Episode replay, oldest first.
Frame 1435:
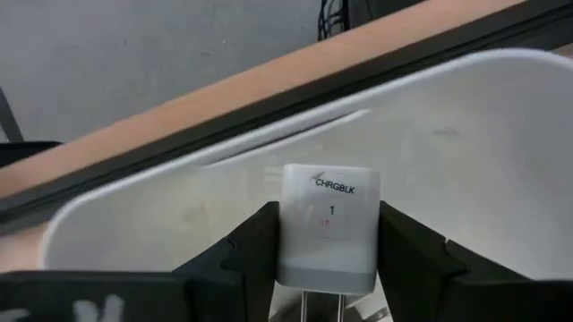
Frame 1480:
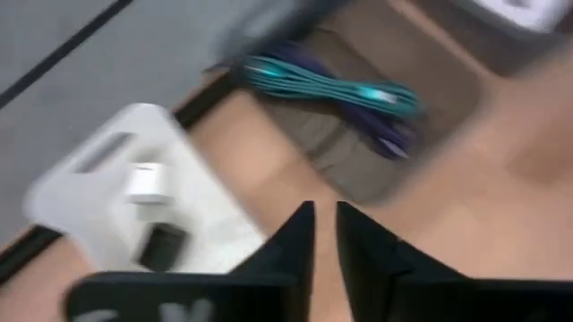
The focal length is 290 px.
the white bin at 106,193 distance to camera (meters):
0.304
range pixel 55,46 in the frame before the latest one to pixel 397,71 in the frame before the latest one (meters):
0.954
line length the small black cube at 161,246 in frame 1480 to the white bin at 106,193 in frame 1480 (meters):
0.097
